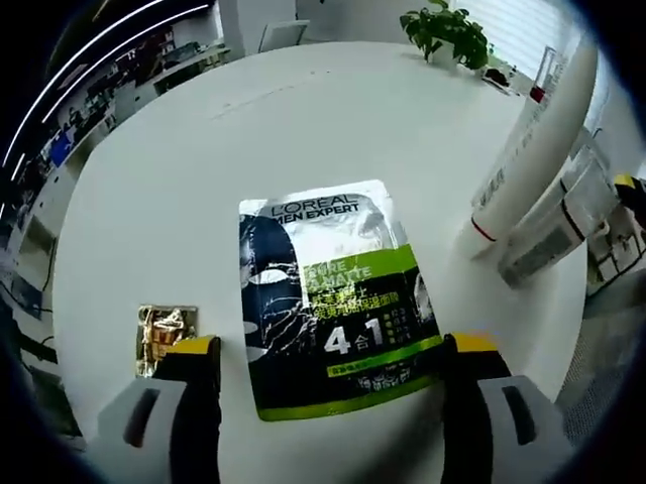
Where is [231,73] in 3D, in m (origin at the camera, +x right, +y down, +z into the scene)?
(-0.285, -0.499, 0.434)

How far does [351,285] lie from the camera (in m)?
0.130

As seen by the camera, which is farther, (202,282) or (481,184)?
(481,184)

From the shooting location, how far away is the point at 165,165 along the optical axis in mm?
210

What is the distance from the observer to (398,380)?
4.01 inches

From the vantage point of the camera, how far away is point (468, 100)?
1.092 feet

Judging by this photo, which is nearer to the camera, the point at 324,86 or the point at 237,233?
the point at 237,233

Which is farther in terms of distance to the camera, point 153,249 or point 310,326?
point 153,249

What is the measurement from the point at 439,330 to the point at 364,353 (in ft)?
0.170

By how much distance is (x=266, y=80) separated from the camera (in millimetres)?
345

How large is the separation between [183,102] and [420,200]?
0.559 metres

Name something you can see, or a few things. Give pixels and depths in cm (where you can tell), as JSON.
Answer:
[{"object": "round white table", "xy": [303, 111], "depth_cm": 25.0}, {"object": "potted plant", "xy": [449, 31]}, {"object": "small gold sachet", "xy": [167, 332], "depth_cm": 11.3}, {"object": "tube", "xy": [535, 141]}]

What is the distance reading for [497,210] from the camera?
0.096 meters

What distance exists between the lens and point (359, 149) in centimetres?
20.2

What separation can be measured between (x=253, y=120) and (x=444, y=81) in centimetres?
53.2

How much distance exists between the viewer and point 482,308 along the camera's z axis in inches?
4.77

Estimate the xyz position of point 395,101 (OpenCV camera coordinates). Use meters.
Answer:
(0.107, -0.224, 0.274)

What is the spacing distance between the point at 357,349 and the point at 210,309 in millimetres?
100
